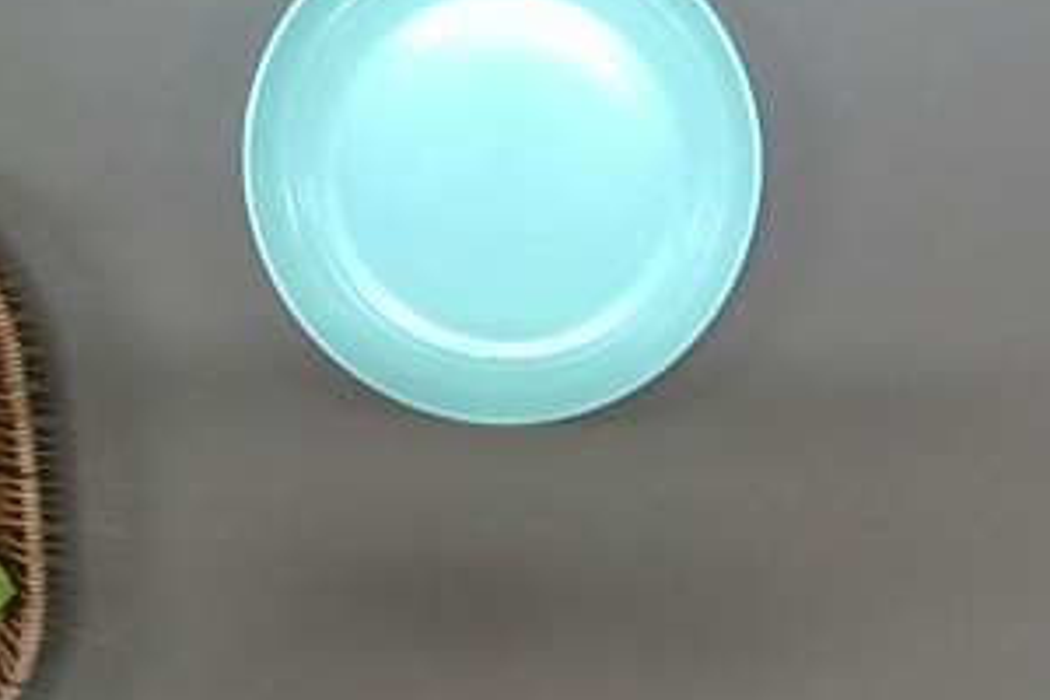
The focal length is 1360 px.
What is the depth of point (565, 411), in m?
0.536
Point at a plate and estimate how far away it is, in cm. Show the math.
Position in the image: (498, 110)
Endpoints: (246, 161), (757, 161)
Span in the image = 757 - 246 = 511 px
Physical span ~ 19.5 cm
Depth = focal length * physical span / span in the image = 1360 * 19.5 / 511 = 51.9 cm
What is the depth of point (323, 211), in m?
0.535
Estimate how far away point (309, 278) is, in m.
0.531
